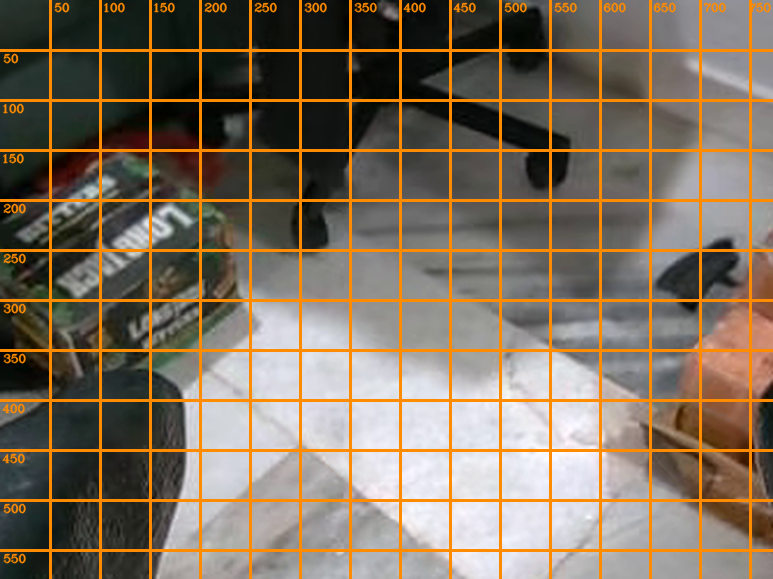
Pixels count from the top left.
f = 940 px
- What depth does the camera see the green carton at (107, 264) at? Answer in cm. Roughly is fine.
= 98
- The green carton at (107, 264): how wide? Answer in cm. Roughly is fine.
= 25
